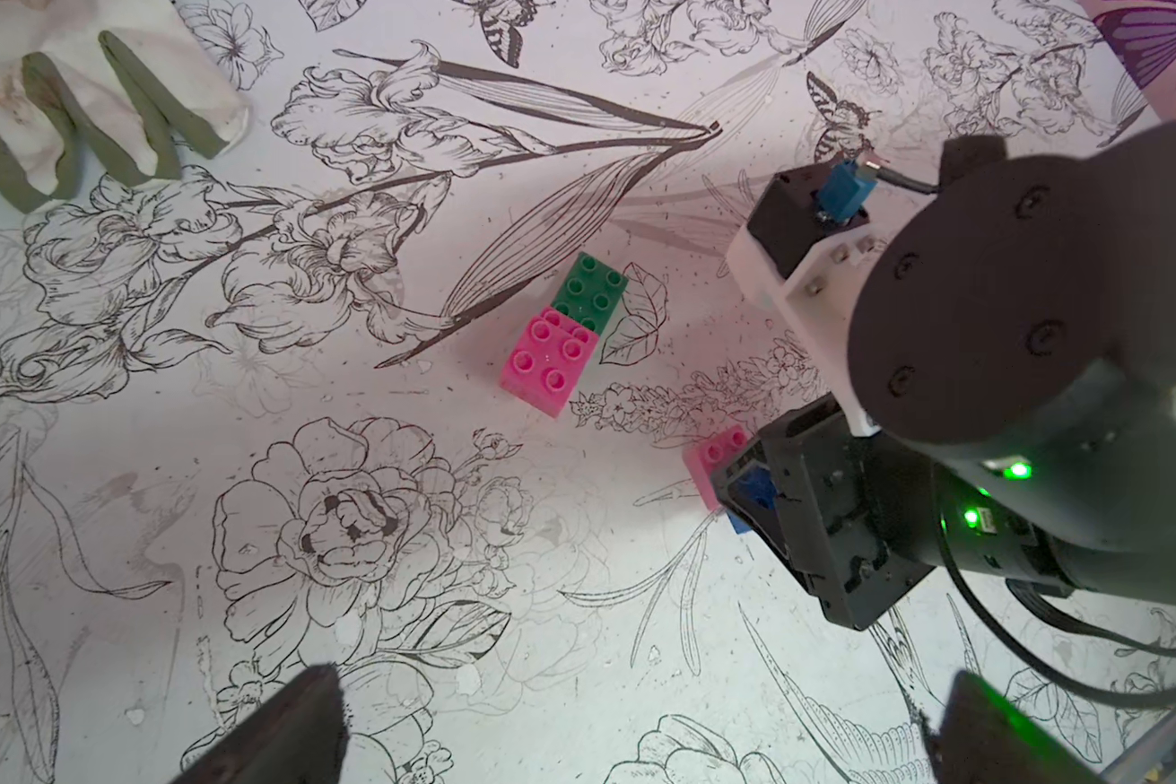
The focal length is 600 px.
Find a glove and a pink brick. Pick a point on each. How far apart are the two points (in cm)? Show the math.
Glove: pixel (29, 49), depth ≈ 30.7 cm
Pink brick: pixel (549, 356), depth ≈ 26.8 cm
Gap in the image plane ≈ 30.8 cm
Depth gap = 30.7 - 26.8 = 3.9 cm
Total distance = sqrt(gap in the image plane^2 + depth gap^2) = sqrt(30.8^2 + 3.9^2) = 31.0 cm
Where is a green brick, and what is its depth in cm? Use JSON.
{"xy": [591, 292], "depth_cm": 32.9}
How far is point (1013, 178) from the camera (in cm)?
12.8
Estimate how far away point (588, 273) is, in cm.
33.2
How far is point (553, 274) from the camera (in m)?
0.352
